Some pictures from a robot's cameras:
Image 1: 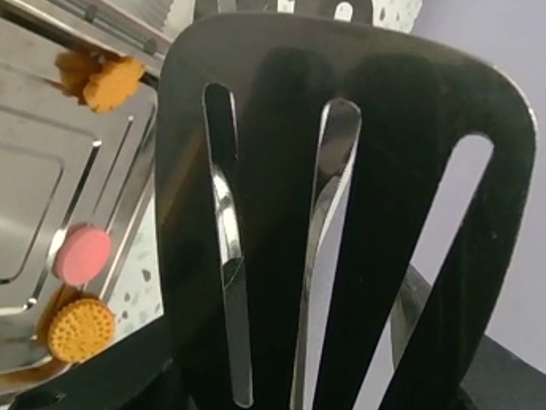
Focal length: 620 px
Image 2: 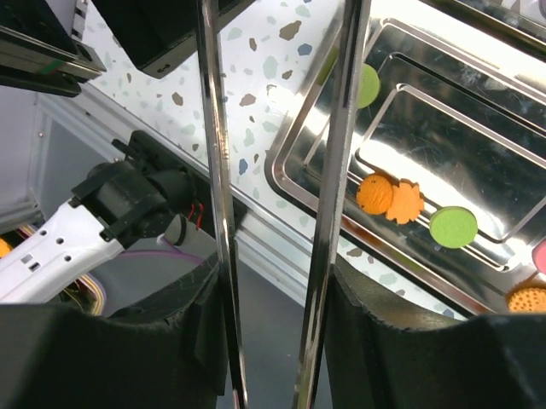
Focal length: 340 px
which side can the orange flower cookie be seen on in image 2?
right
